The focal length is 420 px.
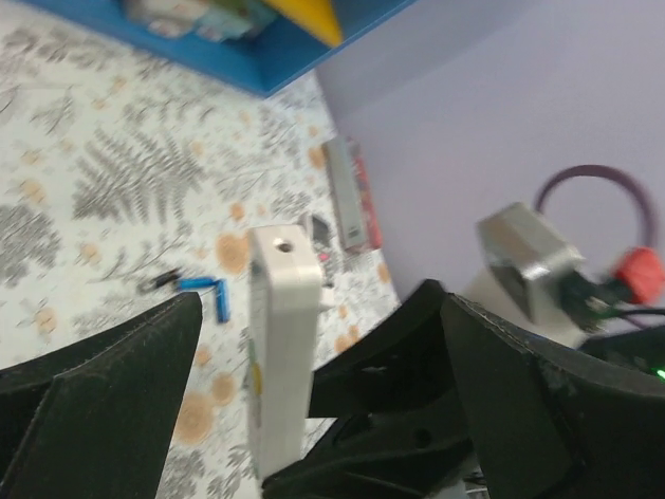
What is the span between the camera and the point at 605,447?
0.065 meters

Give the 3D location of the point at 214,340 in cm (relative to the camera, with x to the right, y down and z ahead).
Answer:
(-11.3, 8.7, 39.4)

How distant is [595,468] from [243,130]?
528mm

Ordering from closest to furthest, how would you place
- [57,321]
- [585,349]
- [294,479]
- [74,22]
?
1. [294,479]
2. [585,349]
3. [57,321]
4. [74,22]

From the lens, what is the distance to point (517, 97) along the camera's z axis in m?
0.664

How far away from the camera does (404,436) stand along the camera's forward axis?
0.608ft

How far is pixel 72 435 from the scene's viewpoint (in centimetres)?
7.3

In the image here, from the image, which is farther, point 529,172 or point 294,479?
point 529,172

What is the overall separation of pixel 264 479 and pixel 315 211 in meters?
0.458

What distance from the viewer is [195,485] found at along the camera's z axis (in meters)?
0.332

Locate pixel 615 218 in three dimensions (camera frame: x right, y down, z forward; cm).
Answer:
(43.0, -4.7, 63.0)

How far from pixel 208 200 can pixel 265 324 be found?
1.096ft

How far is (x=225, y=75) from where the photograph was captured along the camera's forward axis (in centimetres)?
51.6

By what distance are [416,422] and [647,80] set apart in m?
0.647

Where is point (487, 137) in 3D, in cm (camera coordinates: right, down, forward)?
(25.9, -18.6, 69.4)

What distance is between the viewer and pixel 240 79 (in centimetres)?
54.0

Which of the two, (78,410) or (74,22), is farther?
(74,22)

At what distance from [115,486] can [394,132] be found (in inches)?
29.35

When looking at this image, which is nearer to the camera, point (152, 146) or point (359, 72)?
point (152, 146)

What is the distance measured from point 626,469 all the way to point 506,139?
0.698 m

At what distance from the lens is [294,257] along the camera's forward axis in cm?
13.9

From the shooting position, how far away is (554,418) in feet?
0.260

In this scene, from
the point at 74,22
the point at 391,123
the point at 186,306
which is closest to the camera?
the point at 186,306
